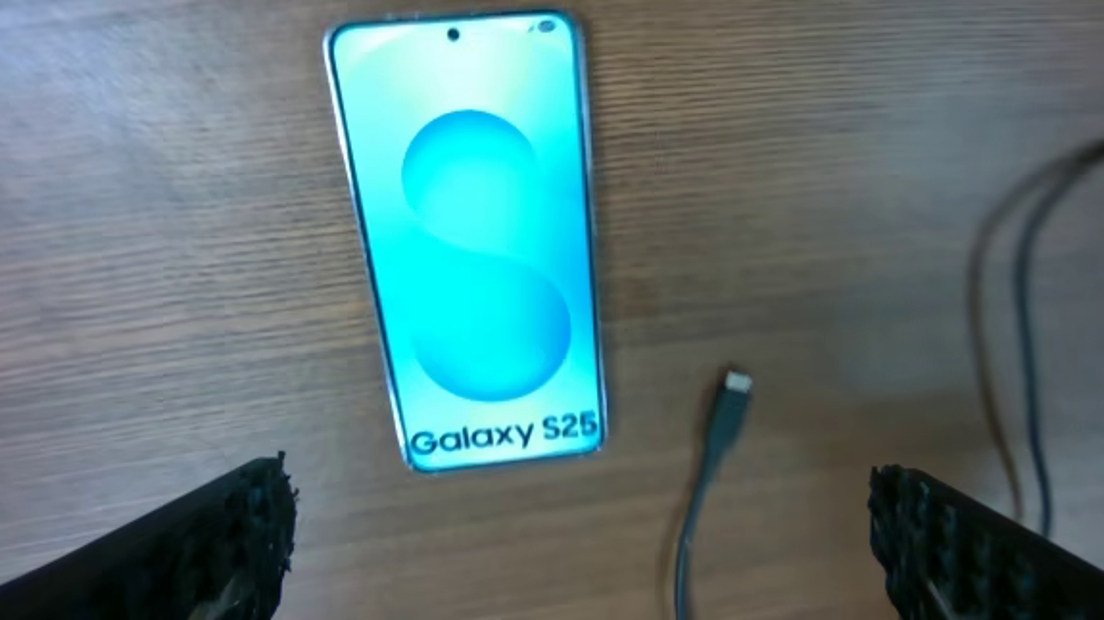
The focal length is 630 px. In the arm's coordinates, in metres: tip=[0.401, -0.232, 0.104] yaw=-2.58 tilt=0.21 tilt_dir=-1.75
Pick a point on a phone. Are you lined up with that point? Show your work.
Phone: at (459, 89)
Spot straight below the gripper: (542, 282)
Error right in the image ≈ -0.023 m
Error up in the image ≈ 0.059 m
Image right, in the arm's axes = (cos(yaw), sin(yaw)) = (cos(-2.58), sin(-2.58)) = (-0.846, -0.533)
Image up, in the arm's axes = (-sin(yaw), cos(yaw)) = (0.533, -0.846)
Move = error right × image right + error up × image up = -0.023 × (-0.846, -0.533) + 0.059 × (0.533, -0.846) = (0.051, -0.038) m
Target = tip + move = (0.401, -0.232) + (0.051, -0.038) = (0.452, -0.270) m
Length of the move = √(0.051² + (-0.038)²) = 0.064 m
Lined up (within 0.02 m)? 0.064 ≥ 0.02, so no
